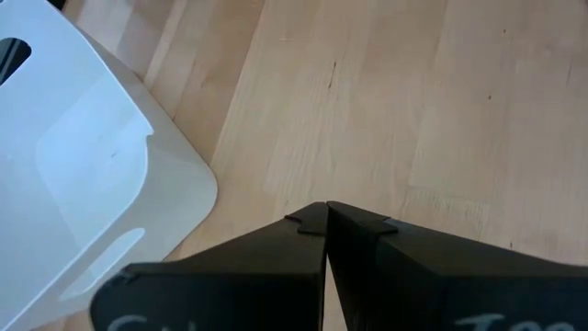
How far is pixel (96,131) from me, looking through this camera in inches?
10.6in
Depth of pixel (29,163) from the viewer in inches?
10.7in
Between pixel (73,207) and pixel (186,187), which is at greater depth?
pixel (73,207)
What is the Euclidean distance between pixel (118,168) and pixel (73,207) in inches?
2.0in
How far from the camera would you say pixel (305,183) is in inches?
8.2in
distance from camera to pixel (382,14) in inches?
9.0in
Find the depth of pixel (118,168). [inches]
10.0in
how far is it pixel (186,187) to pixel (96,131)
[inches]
5.9in
